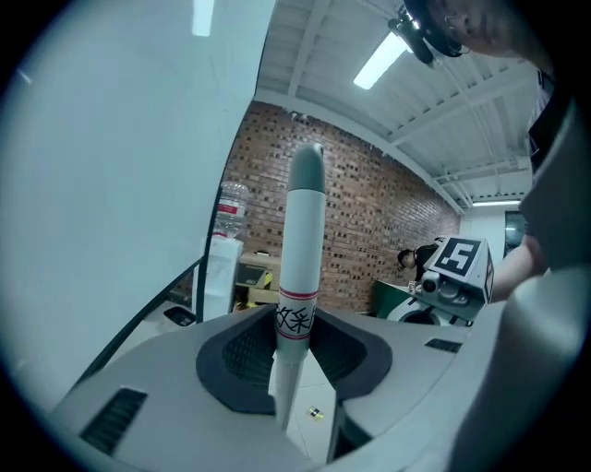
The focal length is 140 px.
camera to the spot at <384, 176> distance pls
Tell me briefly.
About 1.67 m.
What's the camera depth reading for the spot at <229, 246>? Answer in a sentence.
The depth is 0.95 m.
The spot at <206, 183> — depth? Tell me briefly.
Looks like 0.40 m.
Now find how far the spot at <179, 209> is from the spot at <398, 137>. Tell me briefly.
Around 2.69 m, point to point.
